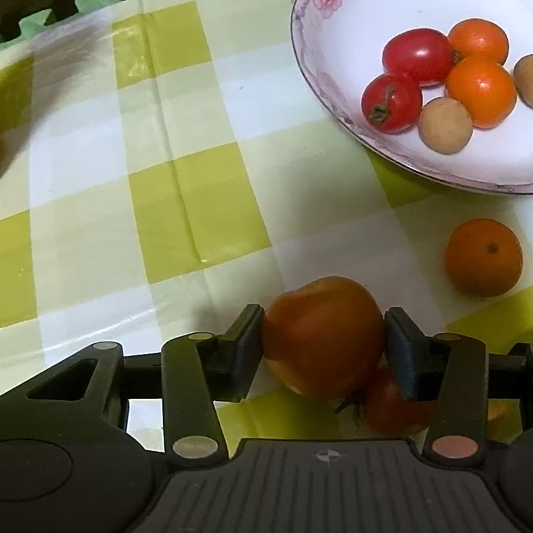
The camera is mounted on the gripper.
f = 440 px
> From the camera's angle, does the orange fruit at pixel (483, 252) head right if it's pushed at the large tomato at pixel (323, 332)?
No.
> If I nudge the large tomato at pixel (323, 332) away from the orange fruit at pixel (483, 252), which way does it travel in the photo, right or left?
Left.
